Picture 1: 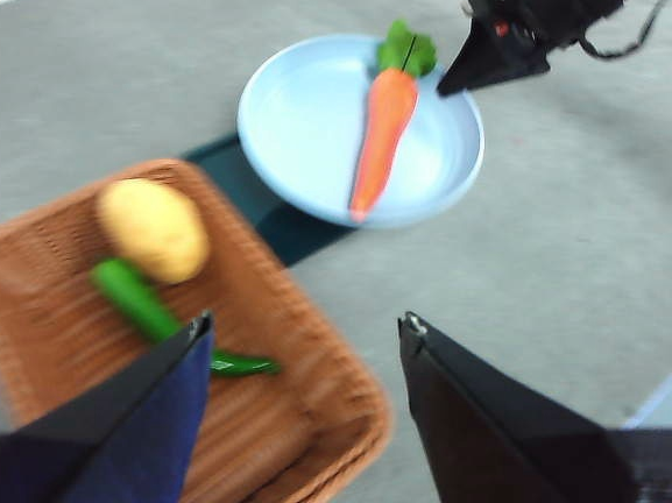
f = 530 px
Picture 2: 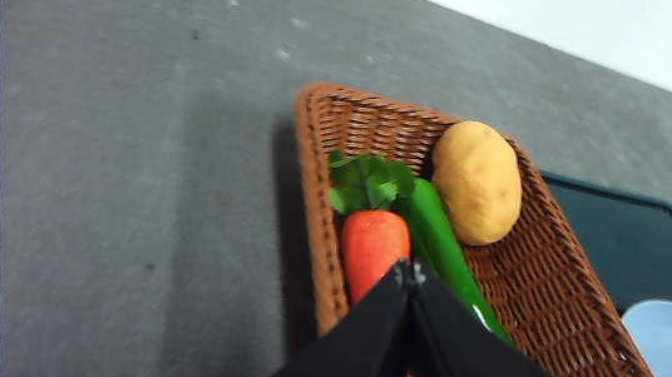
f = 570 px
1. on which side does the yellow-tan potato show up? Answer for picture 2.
right
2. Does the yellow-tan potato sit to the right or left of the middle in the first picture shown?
left
